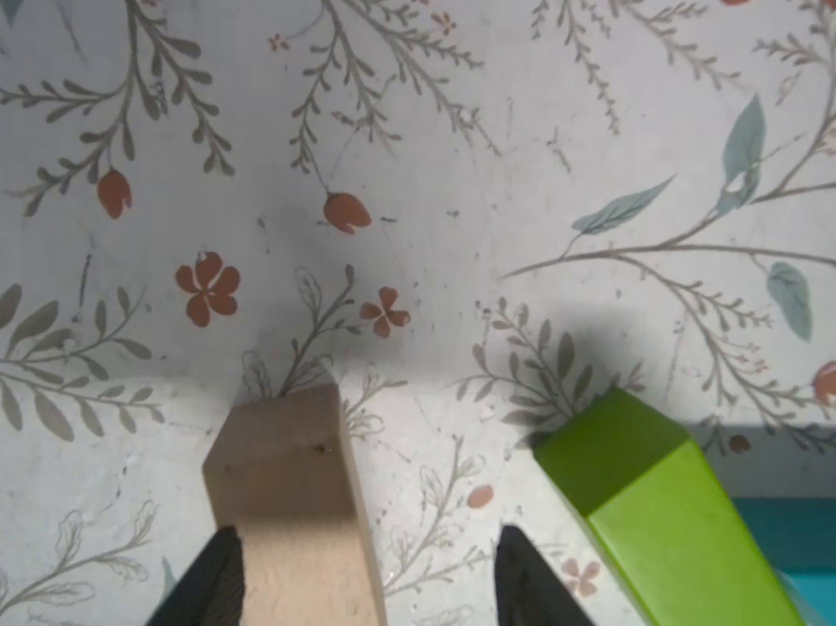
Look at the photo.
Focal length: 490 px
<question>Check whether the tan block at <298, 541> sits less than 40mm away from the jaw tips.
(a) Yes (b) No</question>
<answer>a</answer>
